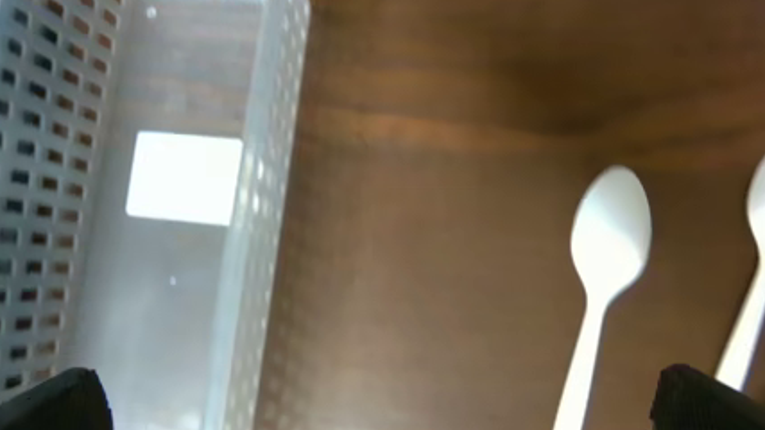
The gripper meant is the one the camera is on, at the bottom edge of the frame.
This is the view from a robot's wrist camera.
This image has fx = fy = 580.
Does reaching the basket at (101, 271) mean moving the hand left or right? Easy: left.
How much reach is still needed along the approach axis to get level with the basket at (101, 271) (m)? Roughly 0.192 metres ahead of the tips.
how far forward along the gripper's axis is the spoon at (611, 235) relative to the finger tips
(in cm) About 18.1 centimetres along the axis.
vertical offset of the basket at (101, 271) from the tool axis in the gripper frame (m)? The gripper should go 0.089 metres down.
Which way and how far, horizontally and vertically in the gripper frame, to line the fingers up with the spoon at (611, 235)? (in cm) Shift 11.8 centimetres right and 6.1 centimetres down.
